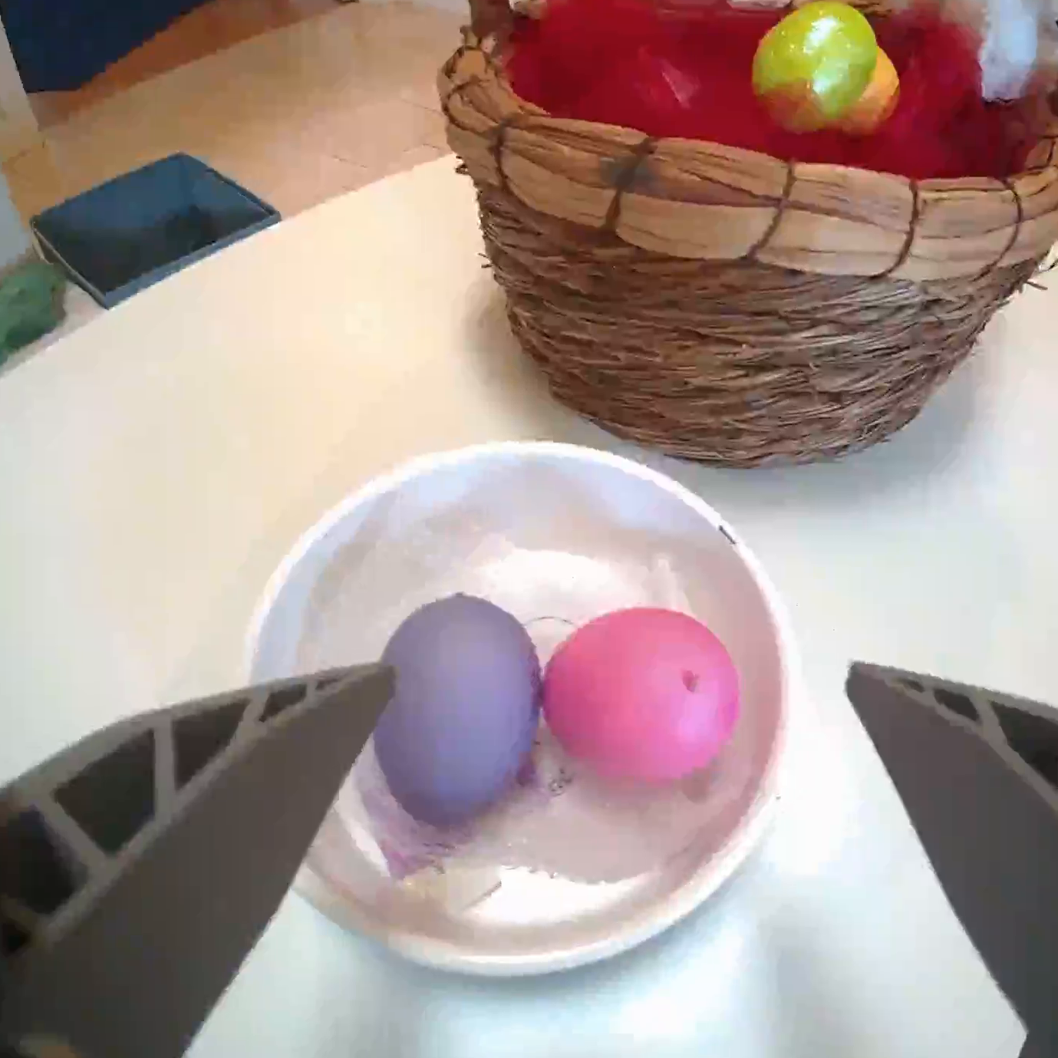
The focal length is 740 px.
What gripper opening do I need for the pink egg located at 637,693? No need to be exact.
Something like 46mm.

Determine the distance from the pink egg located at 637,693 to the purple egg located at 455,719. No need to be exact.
I'd say 42mm.

